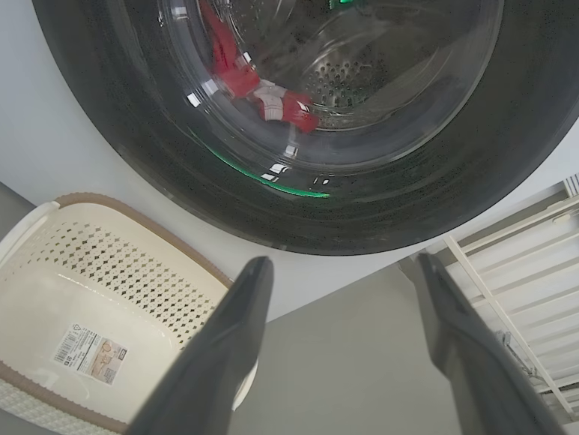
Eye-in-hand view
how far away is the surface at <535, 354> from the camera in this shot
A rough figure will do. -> About 1900 mm
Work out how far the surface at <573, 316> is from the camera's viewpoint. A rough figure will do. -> About 1704 mm
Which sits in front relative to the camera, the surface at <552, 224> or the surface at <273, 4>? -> The surface at <273, 4>
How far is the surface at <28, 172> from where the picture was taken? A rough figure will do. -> About 497 mm
